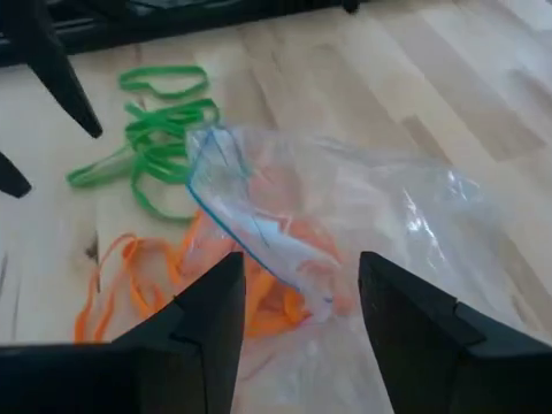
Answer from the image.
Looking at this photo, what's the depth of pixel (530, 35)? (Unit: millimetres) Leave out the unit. 335
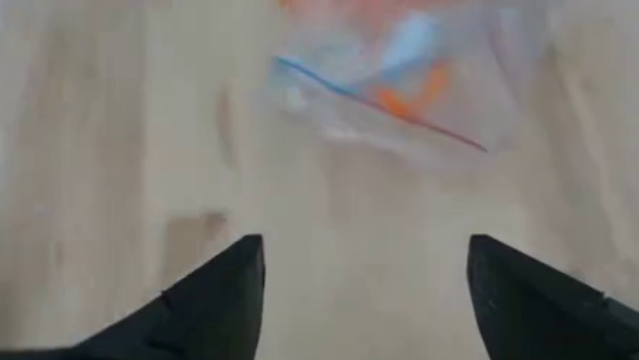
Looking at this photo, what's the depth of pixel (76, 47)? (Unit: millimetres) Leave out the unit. 256
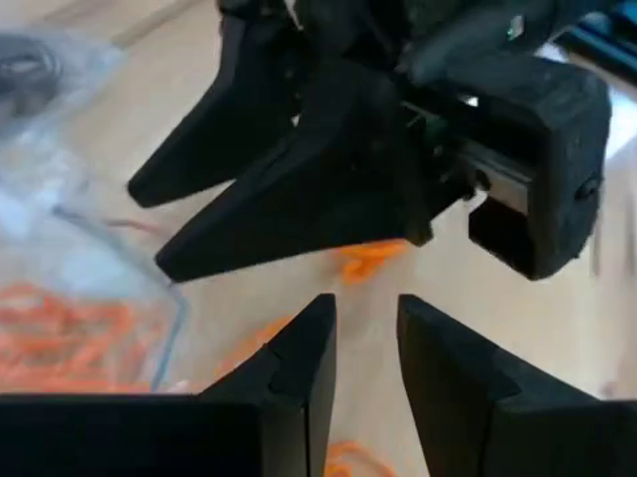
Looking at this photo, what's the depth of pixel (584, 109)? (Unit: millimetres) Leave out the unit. 79
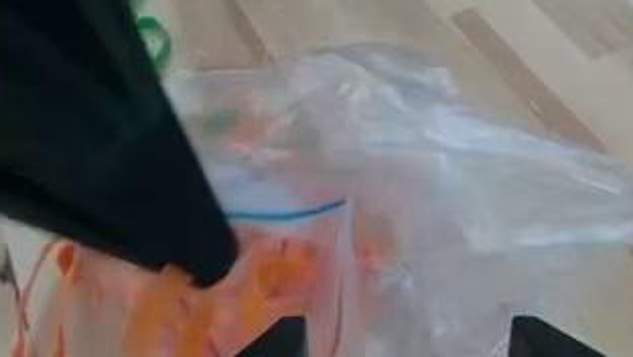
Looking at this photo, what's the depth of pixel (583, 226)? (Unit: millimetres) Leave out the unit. 250
